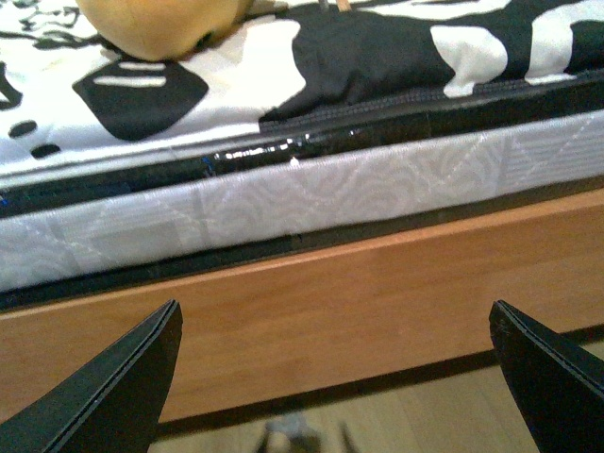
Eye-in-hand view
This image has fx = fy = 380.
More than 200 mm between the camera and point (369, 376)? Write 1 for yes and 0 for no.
1
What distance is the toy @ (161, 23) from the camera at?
217 mm
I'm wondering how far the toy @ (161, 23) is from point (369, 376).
329 mm
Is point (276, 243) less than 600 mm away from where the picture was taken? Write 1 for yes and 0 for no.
1
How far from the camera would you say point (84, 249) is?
231 mm
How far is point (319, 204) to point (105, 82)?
153 mm
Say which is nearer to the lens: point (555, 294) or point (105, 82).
Point (105, 82)
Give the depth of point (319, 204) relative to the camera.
244 mm
